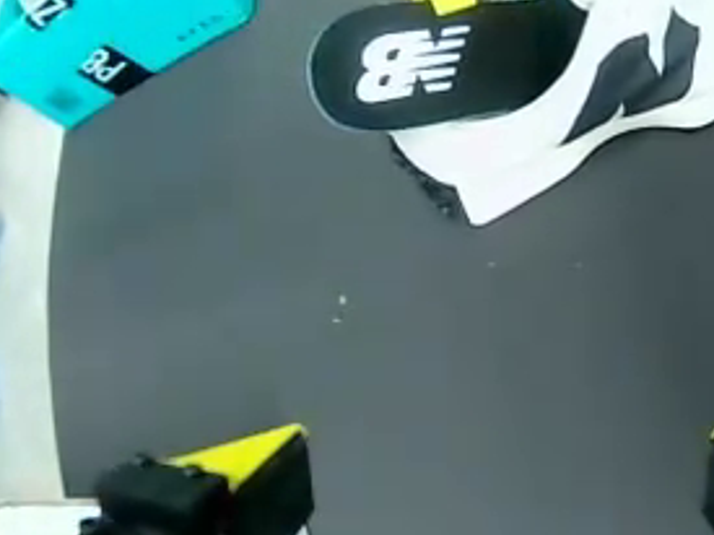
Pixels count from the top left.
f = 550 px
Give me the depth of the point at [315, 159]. ~403 millimetres
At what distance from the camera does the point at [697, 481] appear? ~243 millimetres
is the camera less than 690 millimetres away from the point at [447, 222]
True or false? true
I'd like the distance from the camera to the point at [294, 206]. ~400 millimetres
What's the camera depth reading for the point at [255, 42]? ~470 millimetres
